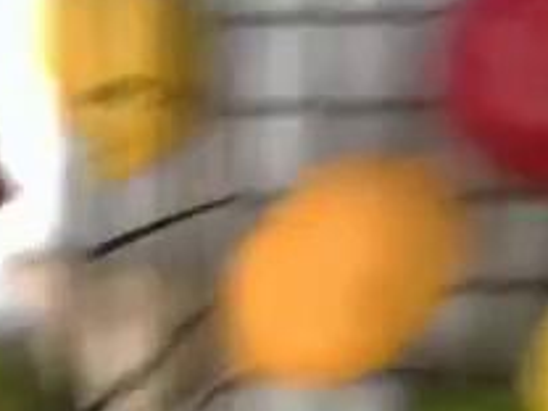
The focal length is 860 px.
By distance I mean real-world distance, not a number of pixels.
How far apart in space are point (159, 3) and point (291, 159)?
0.234ft

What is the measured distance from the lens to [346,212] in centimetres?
22.5

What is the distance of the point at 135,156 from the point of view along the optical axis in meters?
0.24

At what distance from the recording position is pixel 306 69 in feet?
0.89

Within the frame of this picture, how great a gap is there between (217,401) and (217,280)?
0.127ft

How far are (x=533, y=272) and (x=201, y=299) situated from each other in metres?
0.10

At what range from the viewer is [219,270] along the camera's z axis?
0.890ft

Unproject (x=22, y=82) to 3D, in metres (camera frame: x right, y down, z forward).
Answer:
(-0.080, -0.039, 0.263)

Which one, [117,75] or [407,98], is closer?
[117,75]

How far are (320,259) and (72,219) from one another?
0.09 metres

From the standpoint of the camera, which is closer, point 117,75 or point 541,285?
point 117,75

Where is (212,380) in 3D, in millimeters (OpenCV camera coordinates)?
(-20, 55, 272)

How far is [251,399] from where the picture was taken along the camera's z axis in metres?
0.28

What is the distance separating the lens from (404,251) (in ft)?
0.74

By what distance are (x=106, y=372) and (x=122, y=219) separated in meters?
0.05

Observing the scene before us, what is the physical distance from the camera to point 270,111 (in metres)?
0.27

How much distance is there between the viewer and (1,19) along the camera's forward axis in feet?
0.86

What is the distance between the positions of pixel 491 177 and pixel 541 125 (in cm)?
5.7

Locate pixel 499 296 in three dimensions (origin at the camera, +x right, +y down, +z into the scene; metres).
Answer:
(0.070, 0.028, 0.280)

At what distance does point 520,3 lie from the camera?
0.730 ft
